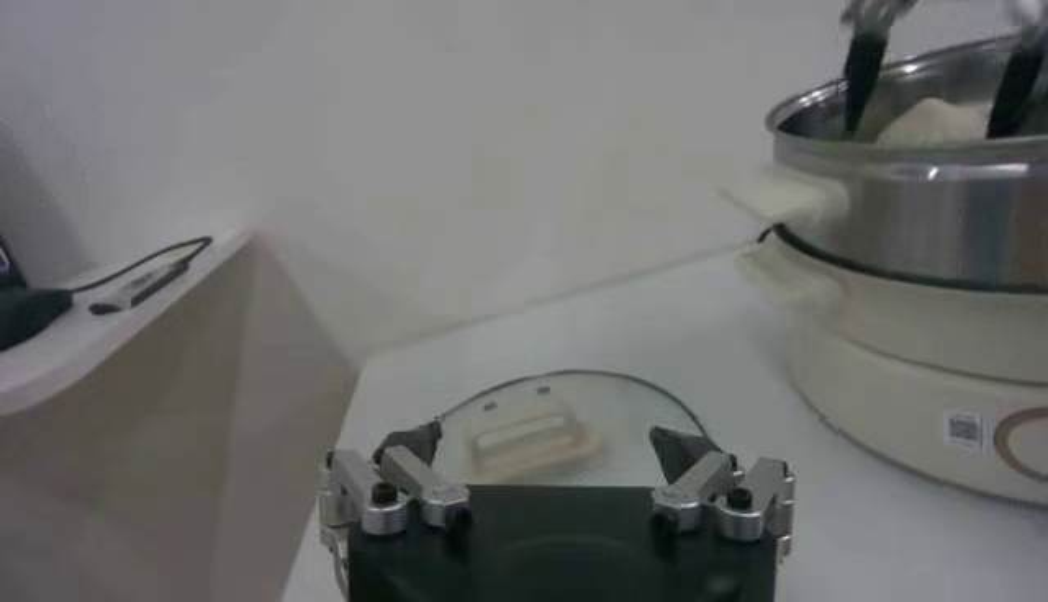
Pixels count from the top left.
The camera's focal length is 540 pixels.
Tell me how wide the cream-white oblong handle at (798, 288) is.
around 3.2 centimeters
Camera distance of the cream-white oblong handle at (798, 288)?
around 34.6 centimeters
